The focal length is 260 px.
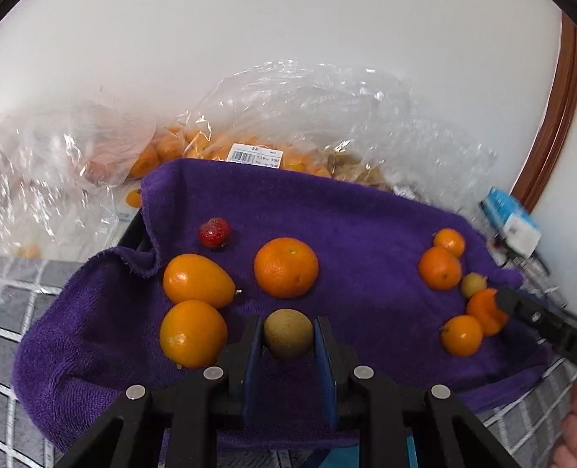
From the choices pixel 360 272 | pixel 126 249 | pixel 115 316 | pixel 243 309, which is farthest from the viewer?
pixel 360 272

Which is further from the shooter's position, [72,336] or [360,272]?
[360,272]

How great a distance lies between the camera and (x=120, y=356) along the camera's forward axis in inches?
3.64

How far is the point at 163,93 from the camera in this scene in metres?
0.29

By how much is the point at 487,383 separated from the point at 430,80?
41.5 centimetres

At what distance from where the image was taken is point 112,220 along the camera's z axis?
150 mm

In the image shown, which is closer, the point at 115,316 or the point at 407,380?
the point at 115,316

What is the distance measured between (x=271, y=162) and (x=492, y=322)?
256 mm

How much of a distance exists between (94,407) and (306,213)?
214mm

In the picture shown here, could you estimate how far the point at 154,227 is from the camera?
0.506 feet

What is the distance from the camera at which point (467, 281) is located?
0.631 ft

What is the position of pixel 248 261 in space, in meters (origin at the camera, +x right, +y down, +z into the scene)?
(-0.028, 0.019, 0.179)

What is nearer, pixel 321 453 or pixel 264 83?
pixel 321 453

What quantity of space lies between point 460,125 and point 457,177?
4.94 inches

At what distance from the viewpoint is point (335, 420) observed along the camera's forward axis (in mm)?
59

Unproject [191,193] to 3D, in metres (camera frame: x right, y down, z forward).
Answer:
(-0.084, -0.037, 0.212)

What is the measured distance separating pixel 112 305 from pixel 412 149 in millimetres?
364

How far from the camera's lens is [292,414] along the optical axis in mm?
103

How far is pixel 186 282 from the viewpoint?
124 mm

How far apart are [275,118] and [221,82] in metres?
0.08

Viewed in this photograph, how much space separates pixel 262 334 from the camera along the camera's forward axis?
4.06 inches

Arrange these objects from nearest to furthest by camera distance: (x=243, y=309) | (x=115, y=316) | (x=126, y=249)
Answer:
(x=115, y=316) < (x=126, y=249) < (x=243, y=309)

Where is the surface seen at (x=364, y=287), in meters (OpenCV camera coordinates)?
(0.057, 0.039, 0.182)
